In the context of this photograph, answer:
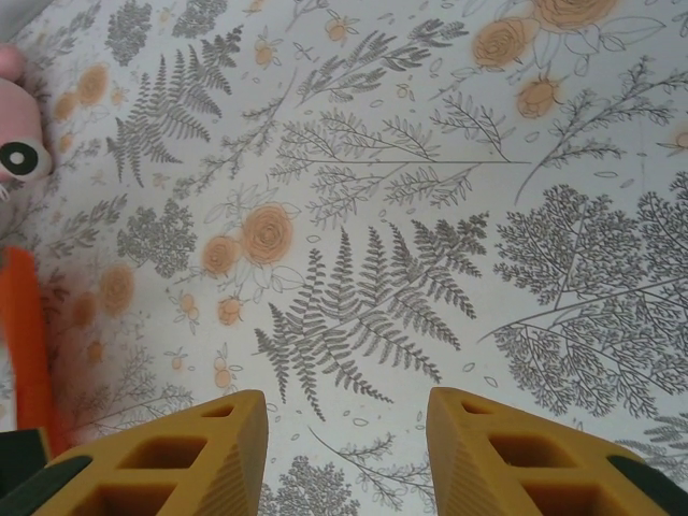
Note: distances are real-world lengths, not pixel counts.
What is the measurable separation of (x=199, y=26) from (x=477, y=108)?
23.6 centimetres

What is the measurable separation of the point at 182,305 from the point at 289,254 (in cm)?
9.5

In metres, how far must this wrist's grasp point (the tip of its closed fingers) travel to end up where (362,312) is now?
0.15

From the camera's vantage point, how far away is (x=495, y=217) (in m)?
0.22

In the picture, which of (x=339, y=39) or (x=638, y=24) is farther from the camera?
(x=339, y=39)

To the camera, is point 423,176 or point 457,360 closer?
point 457,360

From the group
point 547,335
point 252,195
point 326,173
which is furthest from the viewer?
point 252,195

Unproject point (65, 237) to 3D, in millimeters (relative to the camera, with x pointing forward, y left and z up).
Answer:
(372, 248, 18)

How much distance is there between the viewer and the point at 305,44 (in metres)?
0.28

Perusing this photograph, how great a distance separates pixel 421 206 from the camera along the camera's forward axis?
0.766ft

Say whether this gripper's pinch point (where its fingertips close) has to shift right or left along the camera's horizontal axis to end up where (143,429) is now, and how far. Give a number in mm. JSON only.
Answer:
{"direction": "left", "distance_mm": 36}

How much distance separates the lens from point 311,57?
280mm

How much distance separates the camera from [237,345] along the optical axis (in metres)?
0.28

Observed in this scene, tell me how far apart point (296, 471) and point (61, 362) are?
237 millimetres

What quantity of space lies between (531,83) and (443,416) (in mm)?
197

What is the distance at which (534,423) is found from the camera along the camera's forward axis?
0.245 ft

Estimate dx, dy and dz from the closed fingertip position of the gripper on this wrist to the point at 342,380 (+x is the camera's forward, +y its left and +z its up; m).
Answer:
(0.147, 0.002, -0.036)

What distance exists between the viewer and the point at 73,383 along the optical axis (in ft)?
1.12

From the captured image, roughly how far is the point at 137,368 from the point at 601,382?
0.976 ft

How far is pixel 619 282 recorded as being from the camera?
18.9 cm

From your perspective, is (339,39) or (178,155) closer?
(339,39)

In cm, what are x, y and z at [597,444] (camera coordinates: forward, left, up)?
(6.8, -4.1, -3.0)

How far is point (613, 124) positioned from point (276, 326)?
21.0 cm

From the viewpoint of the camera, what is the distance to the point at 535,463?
0.07 metres

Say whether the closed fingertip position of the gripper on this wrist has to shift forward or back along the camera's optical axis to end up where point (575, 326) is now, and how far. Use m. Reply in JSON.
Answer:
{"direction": "forward", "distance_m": 0.101}

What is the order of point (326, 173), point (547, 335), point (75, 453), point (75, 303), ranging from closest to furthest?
point (75, 453)
point (547, 335)
point (326, 173)
point (75, 303)

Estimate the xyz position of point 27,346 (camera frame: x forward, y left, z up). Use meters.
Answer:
(0.339, 0.256, -0.072)
